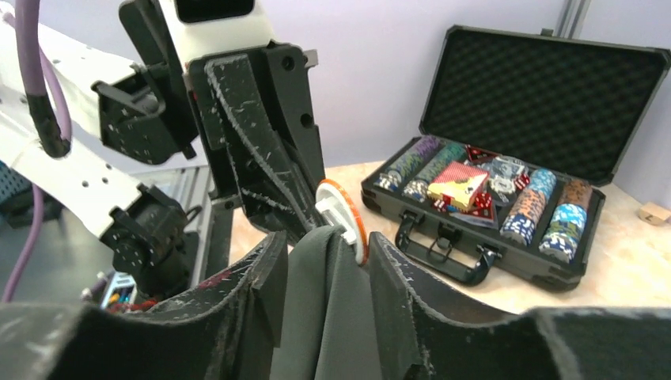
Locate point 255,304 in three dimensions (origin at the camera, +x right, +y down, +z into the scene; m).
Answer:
(-0.019, 0.027, 0.082)

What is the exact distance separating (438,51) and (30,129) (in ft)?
2.110

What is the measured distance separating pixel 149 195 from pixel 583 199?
598 millimetres

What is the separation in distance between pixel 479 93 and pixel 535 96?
0.093 m

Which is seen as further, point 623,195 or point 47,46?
point 623,195

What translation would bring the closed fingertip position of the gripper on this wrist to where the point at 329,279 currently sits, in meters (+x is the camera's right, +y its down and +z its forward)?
(0.001, 0.019, 0.005)

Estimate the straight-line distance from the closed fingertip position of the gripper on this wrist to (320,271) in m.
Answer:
0.016

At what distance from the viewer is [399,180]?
572 mm

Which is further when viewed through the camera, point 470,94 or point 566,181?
point 470,94

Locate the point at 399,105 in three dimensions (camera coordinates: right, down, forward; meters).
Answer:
(0.134, -0.183, 0.723)

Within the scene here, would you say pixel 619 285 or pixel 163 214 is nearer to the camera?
pixel 163 214

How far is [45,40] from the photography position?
28.4 centimetres

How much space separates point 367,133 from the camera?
74.9cm

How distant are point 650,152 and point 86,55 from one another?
2.596 feet

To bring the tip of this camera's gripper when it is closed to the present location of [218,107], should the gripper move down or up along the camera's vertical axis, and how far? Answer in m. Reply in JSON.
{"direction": "up", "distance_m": 0.066}

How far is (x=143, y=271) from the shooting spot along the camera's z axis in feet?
1.381

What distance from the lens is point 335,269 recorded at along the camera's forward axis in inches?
5.87

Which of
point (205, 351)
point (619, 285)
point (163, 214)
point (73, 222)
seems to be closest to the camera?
point (205, 351)

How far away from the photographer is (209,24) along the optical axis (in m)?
0.172

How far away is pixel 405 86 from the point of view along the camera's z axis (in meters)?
0.699

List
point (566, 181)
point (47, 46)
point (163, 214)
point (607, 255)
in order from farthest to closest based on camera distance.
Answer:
point (566, 181) > point (607, 255) > point (163, 214) > point (47, 46)

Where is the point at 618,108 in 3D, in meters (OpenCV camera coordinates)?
(0.432, -0.128, 0.516)

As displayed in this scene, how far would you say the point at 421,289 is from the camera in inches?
3.35

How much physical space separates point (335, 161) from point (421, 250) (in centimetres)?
34.4

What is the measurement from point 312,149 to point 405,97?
57.8 centimetres

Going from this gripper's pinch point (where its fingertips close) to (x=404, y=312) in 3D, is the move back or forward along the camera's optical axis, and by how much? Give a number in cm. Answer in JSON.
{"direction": "back", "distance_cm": 7.5}

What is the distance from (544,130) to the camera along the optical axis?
0.579 m
